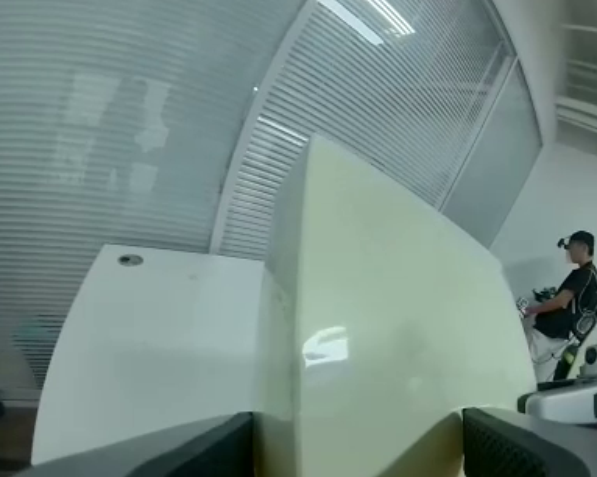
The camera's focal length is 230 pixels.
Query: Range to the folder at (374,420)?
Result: 65 mm.
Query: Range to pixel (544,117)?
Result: 1241 mm.
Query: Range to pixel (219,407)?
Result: 282 mm.
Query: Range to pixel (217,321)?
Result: 467 mm.
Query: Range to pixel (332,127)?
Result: 816 mm.
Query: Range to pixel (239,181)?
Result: 774 mm.
